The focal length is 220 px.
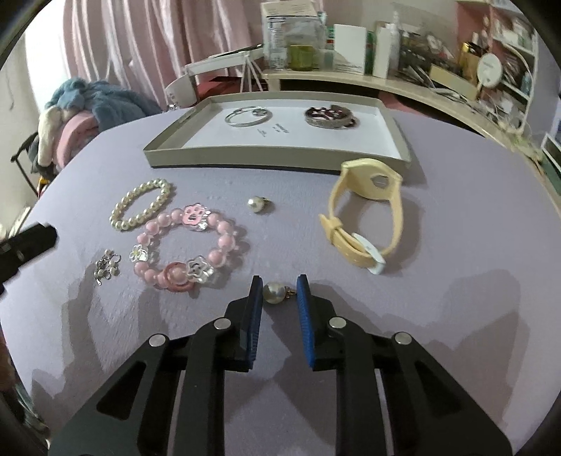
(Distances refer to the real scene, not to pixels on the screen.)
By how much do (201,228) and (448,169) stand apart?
276mm

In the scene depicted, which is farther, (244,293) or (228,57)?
(228,57)

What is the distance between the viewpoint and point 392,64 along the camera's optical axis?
59.9 cm

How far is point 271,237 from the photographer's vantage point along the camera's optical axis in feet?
0.506

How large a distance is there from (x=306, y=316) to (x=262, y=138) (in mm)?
220

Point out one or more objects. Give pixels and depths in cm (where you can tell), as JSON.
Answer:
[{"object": "cluttered shelf", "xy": [386, 75], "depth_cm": 54.3}, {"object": "pink curtain", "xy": [147, 42]}, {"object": "pearl bracelet", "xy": [140, 205]}, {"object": "grey tray", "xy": [273, 158], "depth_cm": 19.2}, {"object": "pearl earring", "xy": [274, 292], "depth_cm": 12.0}, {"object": "silver bangle", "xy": [248, 115]}]

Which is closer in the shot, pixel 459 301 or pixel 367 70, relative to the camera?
pixel 459 301

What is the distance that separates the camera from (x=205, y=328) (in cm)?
7.4

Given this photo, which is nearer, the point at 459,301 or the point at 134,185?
the point at 459,301

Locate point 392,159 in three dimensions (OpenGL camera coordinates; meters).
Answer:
(0.097, 0.059, -0.162)

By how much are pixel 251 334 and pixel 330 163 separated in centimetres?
15.6

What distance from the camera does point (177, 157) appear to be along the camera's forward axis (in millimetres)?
213

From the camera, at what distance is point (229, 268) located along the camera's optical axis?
14.1cm

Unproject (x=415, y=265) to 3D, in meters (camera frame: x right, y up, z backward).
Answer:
(0.095, -0.026, -0.130)

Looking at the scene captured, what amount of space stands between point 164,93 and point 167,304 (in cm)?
119.0

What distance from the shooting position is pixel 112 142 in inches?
13.86

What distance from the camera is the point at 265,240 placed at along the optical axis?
0.504 ft

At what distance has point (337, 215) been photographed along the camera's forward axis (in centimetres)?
16.3
